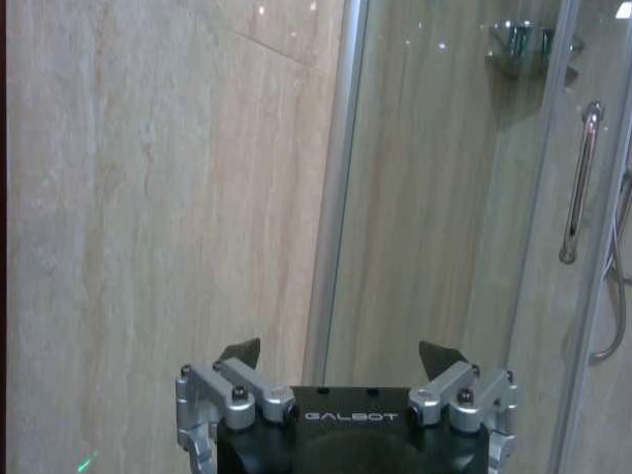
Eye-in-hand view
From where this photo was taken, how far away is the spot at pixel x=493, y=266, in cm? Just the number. 49.4
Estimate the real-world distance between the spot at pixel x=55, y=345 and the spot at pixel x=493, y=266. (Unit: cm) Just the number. 61.8
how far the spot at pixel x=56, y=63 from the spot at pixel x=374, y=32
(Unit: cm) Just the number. 51.6
